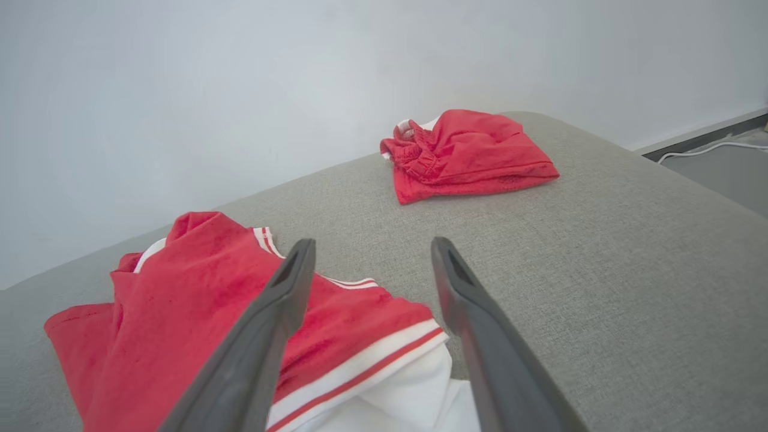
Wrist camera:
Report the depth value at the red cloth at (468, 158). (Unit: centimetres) 27.8 cm
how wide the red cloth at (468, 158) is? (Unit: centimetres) 14.0 cm
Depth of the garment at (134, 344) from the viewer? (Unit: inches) 6.5 in
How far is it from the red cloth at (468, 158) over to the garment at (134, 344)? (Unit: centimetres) 28.3 cm
